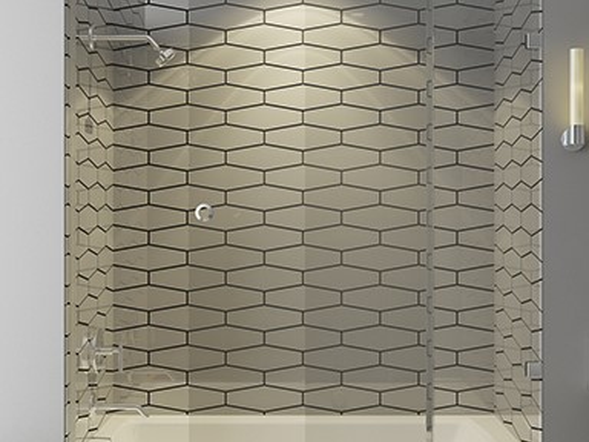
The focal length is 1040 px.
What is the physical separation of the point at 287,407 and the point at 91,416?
69cm

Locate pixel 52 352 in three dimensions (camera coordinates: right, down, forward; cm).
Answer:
(-79, 43, 342)

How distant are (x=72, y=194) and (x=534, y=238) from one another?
5.12 ft

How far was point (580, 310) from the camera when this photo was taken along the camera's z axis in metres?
3.42

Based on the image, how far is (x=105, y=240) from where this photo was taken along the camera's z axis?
12.2 ft

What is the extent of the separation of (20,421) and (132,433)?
1.24ft

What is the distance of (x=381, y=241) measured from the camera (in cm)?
343

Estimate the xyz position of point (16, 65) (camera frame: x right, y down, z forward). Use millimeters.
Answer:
(-914, -511, 3414)

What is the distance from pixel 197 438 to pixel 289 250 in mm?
695

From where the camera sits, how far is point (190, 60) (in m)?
3.43

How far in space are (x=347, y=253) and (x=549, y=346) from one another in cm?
73

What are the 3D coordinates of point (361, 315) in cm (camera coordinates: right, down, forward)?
(22, 31, 343)

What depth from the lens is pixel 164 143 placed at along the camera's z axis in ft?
11.4

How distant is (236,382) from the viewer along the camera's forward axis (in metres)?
3.52

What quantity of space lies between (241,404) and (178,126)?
0.95 meters

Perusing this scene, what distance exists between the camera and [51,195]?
341cm

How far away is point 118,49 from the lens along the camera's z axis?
3.53m

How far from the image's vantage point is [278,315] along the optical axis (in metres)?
3.47
